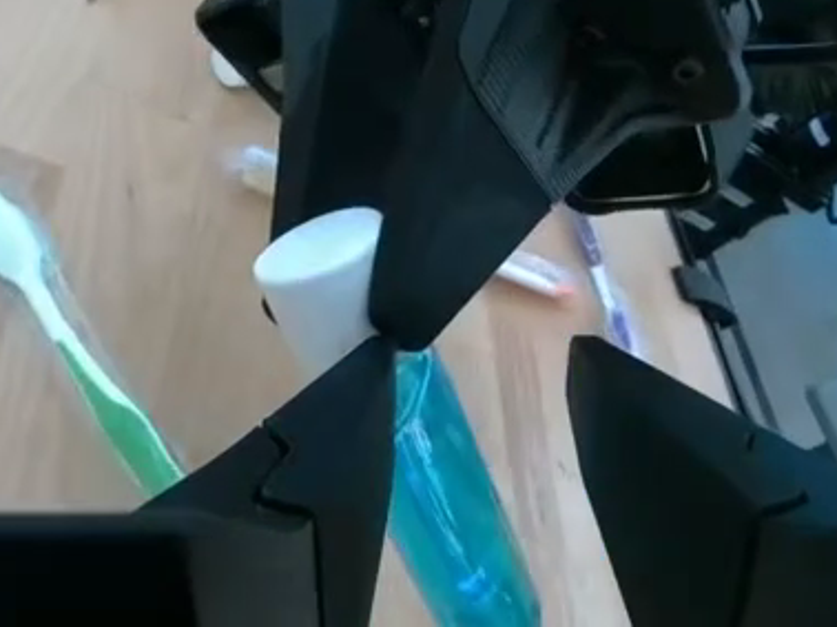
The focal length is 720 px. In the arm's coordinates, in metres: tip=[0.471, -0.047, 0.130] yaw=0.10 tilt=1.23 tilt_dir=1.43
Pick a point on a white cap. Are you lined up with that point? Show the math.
White cap: pixel (313, 264)
Where the gripper would land, going straight down: (428, 400)
Offset right in the picture ≈ -0.027 m
Offset up in the picture ≈ 0.009 m
Picture right, in the arm's axes = (cos(yaw), sin(yaw)) = (cos(0.10), sin(0.10)) = (0.995, 0.100)
Picture up, in the arm's axes = (-sin(yaw), cos(yaw)) = (-0.100, 0.995)
Move = offset right * picture right + offset up * picture up = -0.027 * (0.995, 0.100) + 0.009 * (-0.100, 0.995) = (-0.028, 0.006) m
Goal = tip + move = (0.471, -0.047) + (-0.028, 0.006) = (0.443, -0.041) m
Length of the move = sqrt((-0.028)^2 + 0.006^2) = 0.029 m
Lined up (within 0.02 m)? 0.029 >= 0.02, so no
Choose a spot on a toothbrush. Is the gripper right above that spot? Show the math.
Toothbrush: pixel (14, 247)
Where the gripper would land, going straight down: (428, 400)
Offset right in the picture ≈ -0.073 m
Offset up in the picture ≈ 0.079 m
Picture right, in the arm's axes = (cos(yaw), sin(yaw)) = (cos(0.10), sin(0.10)) = (0.995, 0.100)
Picture up, in the arm's axes = (-sin(yaw), cos(yaw)) = (-0.100, 0.995)
Move = offset right * picture right + offset up * picture up = -0.073 * (0.995, 0.100) + 0.079 * (-0.100, 0.995) = (-0.081, 0.071) m
Goal = tip + move = (0.471, -0.047) + (-0.081, 0.071) = (0.390, 0.024) m
Length of the move = sqrt((-0.081)^2 + 0.071^2) = 0.108 m
Lined up (within 0.02 m)? 0.108 >= 0.02, so no
